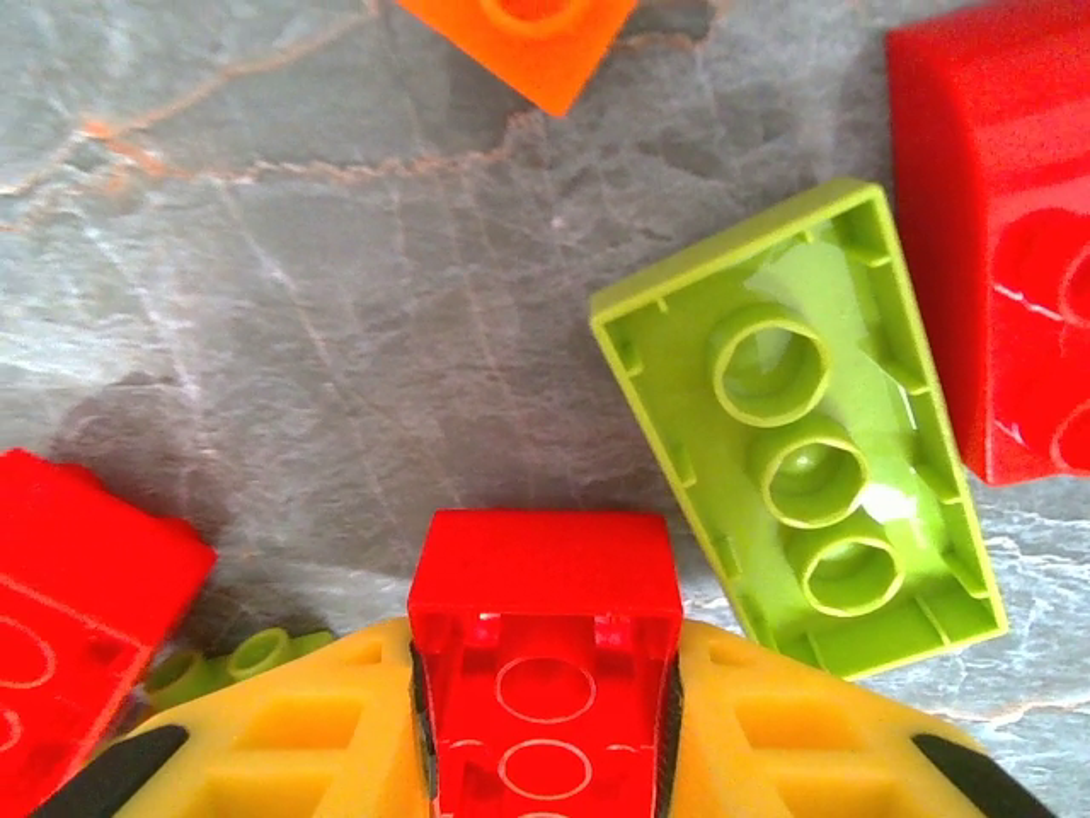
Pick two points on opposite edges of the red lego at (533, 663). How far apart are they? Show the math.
Actual size: about 3.1 cm
Endpoints: (419, 663), (675, 663)
Apparent size = 675 - 419 = 256 px
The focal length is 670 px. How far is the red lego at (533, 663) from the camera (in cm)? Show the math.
Depth = focal length * actual size / apparent size = 670 * 3.1 / 256 = 8.1 cm
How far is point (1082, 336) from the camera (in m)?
0.065
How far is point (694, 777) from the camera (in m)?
0.069
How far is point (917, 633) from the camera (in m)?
0.091
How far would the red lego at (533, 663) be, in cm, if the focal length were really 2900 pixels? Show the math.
Depth = focal length * actual size / apparent size = 2900 * 3.1 / 256 = 35.1 cm
